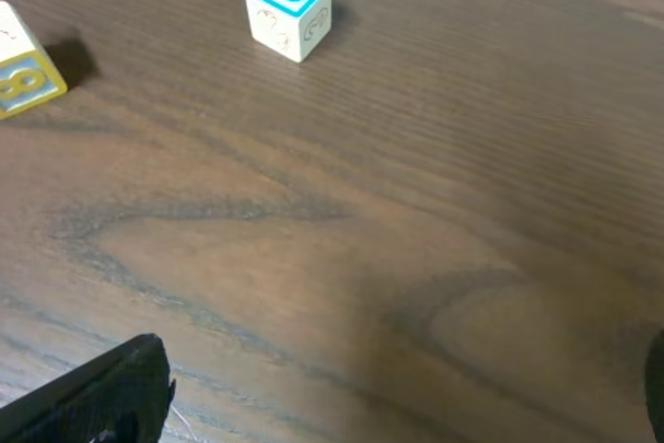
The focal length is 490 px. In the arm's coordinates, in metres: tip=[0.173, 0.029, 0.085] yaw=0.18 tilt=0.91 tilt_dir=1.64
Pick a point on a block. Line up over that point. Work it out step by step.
Block: at (0, 65)
Spot straight below the gripper: (364, 404)
Offset right in the image ≈ -0.149 m
Offset up in the image ≈ 0.118 m
Image right, in the arm's axes = (cos(yaw), sin(yaw)) = (cos(0.18), sin(0.18)) = (0.984, 0.179)
Image up, in the arm's axes = (-sin(yaw), cos(yaw)) = (-0.179, 0.984)
Move = offset right × image right + offset up × image up = -0.149 × (0.984, 0.179) + 0.118 × (-0.179, 0.984) = (-0.168, 0.089) m
Goal = tip + move = (0.173, 0.029) + (-0.168, 0.089) = (0.005, 0.118) m
Distance to move = √((-0.168)² + 0.089²) = 0.190 m
Lined up to begin with (within 0.02 m)? 0.190 ≥ 0.02, so no
